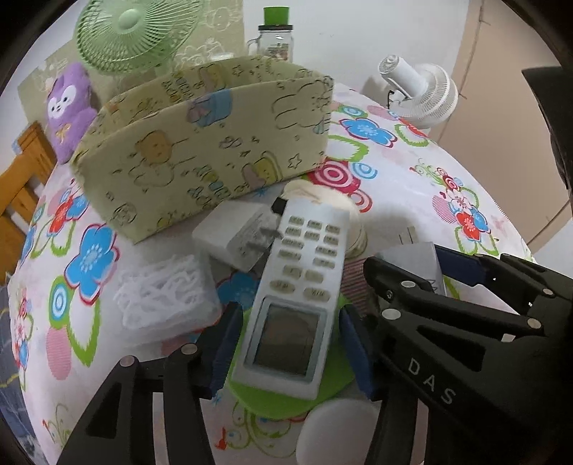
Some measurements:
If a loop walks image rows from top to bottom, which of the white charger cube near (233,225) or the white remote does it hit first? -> The white charger cube
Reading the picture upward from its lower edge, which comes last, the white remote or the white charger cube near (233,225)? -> The white charger cube
